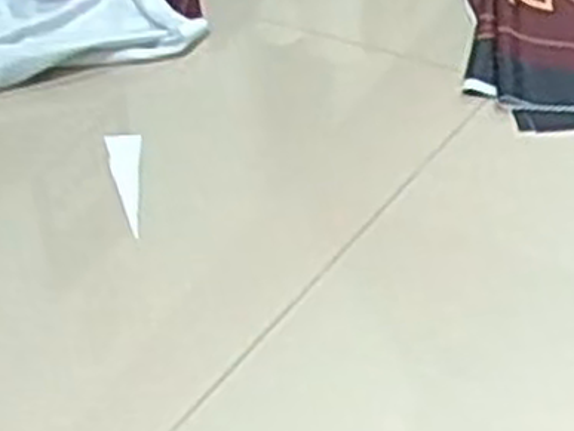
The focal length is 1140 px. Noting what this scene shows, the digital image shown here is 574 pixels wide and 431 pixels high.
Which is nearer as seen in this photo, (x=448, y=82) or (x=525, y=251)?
(x=525, y=251)

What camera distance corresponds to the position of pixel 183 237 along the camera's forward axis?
0.975 meters

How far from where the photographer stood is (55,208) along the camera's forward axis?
0.919 metres

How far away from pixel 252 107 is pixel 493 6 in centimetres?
21.6

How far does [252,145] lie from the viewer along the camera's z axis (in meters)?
0.932

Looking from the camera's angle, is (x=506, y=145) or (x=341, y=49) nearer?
(x=506, y=145)

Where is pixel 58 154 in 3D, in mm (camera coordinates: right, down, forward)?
(-175, -46, 884)

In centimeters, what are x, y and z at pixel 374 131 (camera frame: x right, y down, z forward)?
(7.1, -6.8, 93.2)

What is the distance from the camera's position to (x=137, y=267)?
3.225 feet

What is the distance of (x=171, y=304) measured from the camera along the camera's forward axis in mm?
1012

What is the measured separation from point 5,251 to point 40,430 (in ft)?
0.625

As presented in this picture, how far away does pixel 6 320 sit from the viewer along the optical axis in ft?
3.163

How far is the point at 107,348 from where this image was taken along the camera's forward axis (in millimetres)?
1018

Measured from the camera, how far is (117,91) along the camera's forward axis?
867mm

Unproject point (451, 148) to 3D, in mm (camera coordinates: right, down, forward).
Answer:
(111, -45, 775)

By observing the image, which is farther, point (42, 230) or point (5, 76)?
point (42, 230)

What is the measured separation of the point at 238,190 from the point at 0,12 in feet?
0.769

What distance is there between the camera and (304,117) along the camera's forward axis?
0.918 metres

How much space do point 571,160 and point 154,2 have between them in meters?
0.347

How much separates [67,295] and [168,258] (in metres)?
0.091

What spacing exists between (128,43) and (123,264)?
20.7cm
